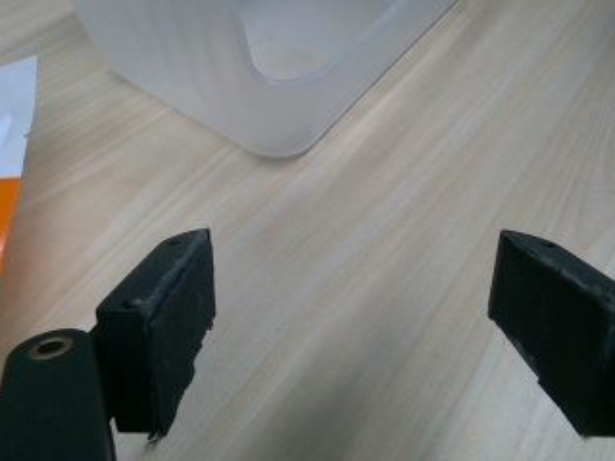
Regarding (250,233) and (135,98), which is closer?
(250,233)

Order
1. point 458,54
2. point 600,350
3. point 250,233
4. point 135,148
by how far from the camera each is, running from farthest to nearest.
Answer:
point 458,54 → point 135,148 → point 250,233 → point 600,350

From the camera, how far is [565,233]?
0.589 ft

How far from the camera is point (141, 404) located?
0.217ft

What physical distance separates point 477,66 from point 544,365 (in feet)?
0.68

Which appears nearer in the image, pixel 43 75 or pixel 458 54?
pixel 43 75

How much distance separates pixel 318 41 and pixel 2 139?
169 mm

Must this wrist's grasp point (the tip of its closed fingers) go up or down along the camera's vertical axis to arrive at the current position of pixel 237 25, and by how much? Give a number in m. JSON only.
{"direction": "up", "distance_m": 0.071}

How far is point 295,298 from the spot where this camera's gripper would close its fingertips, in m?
0.05

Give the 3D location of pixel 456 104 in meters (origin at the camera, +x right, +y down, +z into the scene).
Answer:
(0.080, -0.068, 0.221)

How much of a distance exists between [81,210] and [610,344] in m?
0.19

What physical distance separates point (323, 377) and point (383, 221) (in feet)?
0.23

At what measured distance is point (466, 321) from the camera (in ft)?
0.52

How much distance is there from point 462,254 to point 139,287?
139mm

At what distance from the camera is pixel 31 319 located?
0.15 metres

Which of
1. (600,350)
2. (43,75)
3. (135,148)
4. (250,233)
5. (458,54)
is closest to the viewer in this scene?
(600,350)

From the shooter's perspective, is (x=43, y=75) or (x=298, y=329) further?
(x=43, y=75)

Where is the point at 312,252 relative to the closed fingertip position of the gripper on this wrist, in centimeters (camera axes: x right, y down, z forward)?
(-1.0, 0.2, 5.9)

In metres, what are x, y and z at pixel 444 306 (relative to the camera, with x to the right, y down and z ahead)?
(0.053, 0.029, 0.161)

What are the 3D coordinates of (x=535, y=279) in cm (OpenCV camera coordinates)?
(4.6, 1.0, 8.2)

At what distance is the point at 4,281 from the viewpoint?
162 millimetres

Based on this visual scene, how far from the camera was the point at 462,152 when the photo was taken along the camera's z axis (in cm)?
20.3

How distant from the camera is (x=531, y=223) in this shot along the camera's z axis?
0.596 ft

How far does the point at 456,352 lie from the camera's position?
0.15 metres

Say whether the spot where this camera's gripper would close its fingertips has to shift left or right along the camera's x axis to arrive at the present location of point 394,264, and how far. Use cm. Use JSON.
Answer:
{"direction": "right", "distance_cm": 2.4}

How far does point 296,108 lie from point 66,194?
108 millimetres

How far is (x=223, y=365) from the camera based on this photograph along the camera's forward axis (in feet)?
0.48
